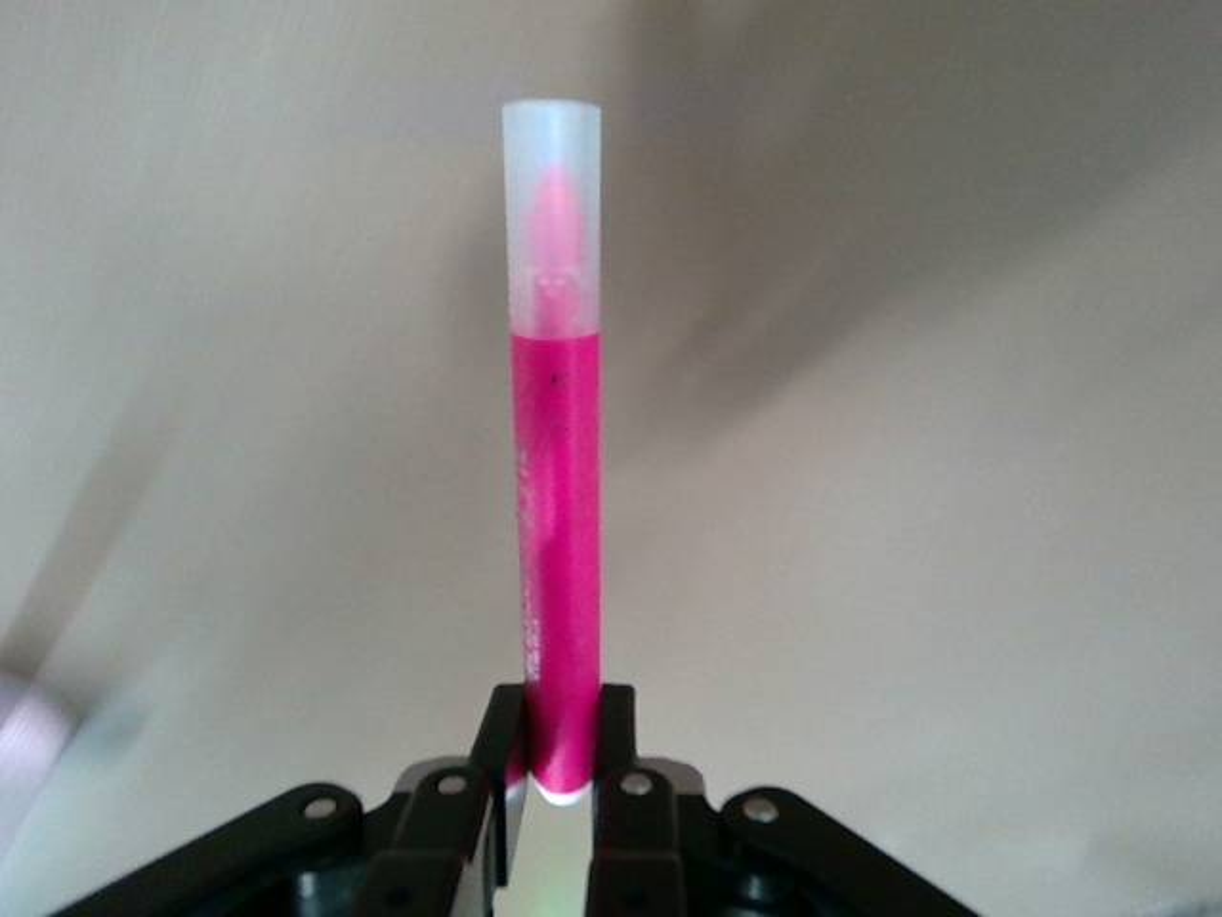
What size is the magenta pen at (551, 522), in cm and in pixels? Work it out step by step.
Physical size ≈ 13.2 cm
Edge pixels: (550, 102), (553, 801)
Apparent size = √((553 - 550)² + (801 - 102)²) = 699 px
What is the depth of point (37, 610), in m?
0.27
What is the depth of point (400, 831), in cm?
10.6
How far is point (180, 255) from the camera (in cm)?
18.6
